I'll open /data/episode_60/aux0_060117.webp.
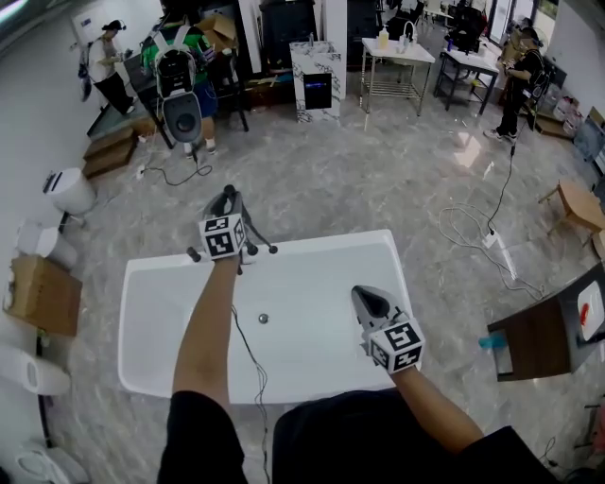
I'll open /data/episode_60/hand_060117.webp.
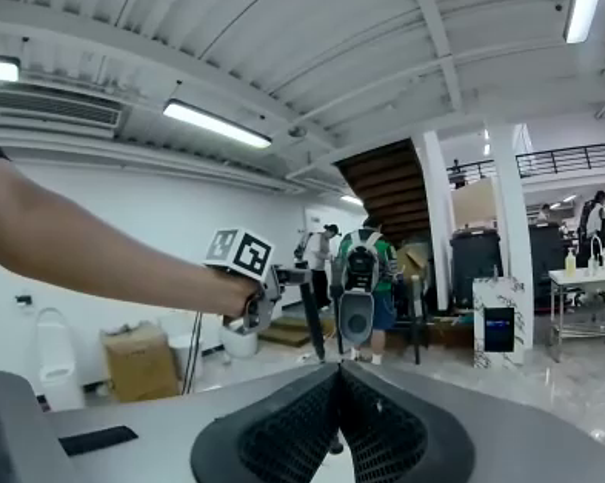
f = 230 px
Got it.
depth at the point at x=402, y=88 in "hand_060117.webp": 2.10 m
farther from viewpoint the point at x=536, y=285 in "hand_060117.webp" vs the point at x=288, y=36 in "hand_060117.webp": The point at x=536, y=285 in "hand_060117.webp"
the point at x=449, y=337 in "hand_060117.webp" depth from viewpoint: 2.18 m
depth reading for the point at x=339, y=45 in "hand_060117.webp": 1.60 m
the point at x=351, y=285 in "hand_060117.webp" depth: 2.02 m
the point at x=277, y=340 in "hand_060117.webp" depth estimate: 3.30 m
